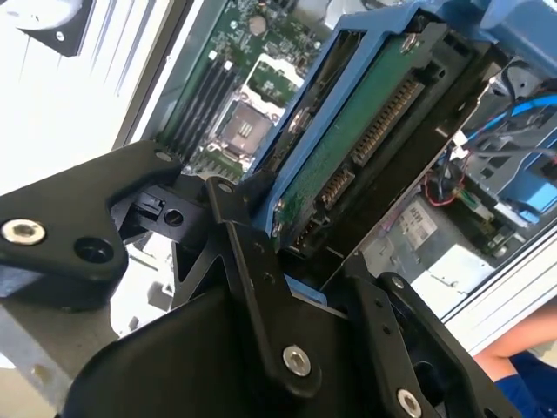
Along the camera's viewing axis, pixel (417, 36) is 10 centimetres out.
Relative to the camera, pixel (41, 173) sits at a depth of 54 centimetres.
A string stretched from pixel (481, 292) to pixel (417, 36) would measure 38 centimetres.
From the viewpoint of this photo, pixel (83, 124) is 50 centimetres away.
The depth of pixel (153, 91) is 30 centimetres.
In this image, the depth of pixel (481, 284) is roughly 38 centimetres.
Weighing pixel (502, 31) against pixel (481, 292) for camera distance, the nearer is pixel (502, 31).
The distance of pixel (83, 124) from pixel (41, 173) is about 12 centimetres.
